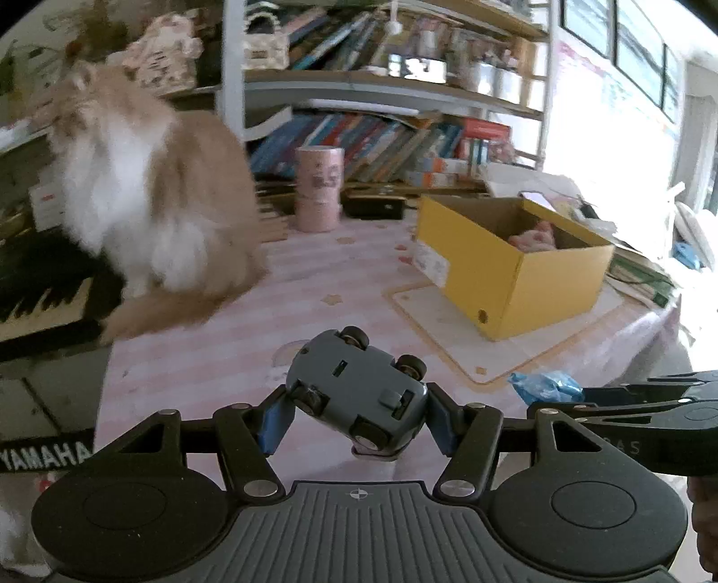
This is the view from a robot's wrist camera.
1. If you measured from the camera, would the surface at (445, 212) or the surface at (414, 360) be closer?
the surface at (414, 360)
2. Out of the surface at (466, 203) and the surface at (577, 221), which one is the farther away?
the surface at (577, 221)
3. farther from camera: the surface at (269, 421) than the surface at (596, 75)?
no
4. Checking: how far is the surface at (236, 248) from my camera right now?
40.5 cm
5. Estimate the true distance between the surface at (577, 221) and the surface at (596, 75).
135.3 cm
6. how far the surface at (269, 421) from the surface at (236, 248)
34.6 cm
